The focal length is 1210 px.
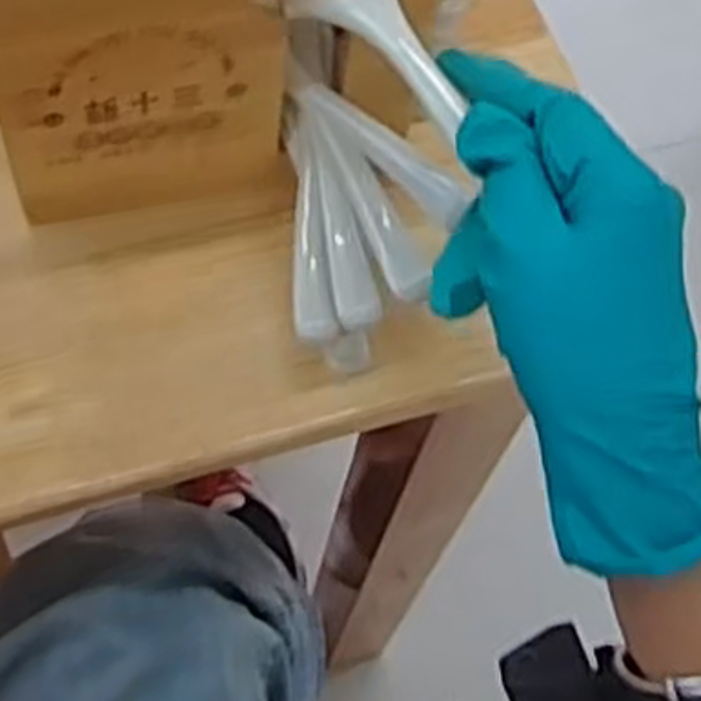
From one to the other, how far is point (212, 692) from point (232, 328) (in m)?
0.162

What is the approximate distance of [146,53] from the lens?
43.1 centimetres

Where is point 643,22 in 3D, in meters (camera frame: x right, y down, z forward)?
(0.480, -0.541, 2.078)

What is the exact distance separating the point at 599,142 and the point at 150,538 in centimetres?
29.8

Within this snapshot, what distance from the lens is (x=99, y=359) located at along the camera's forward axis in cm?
48.6

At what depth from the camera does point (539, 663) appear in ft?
1.369

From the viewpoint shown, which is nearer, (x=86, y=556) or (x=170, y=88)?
(x=170, y=88)

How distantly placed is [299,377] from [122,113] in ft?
0.417

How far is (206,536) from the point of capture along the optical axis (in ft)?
1.935

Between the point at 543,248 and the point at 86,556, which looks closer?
the point at 543,248

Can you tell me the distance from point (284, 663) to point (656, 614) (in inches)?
9.36

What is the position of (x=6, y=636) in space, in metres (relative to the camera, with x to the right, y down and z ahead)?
(-0.157, 0.130, 0.533)

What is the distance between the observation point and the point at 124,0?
0.406 meters

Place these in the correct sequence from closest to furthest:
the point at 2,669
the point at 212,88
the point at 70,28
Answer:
the point at 70,28 < the point at 212,88 < the point at 2,669

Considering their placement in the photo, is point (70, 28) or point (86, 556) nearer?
point (70, 28)

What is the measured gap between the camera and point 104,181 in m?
0.495

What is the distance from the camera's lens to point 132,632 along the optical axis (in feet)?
1.688

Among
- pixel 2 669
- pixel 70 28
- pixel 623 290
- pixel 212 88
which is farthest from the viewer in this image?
pixel 2 669

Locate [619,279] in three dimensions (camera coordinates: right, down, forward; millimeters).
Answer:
(78, -21, 363)

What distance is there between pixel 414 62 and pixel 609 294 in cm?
10.8

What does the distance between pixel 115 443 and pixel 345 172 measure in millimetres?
140

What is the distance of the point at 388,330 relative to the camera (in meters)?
0.497

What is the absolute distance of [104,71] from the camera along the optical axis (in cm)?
43.4
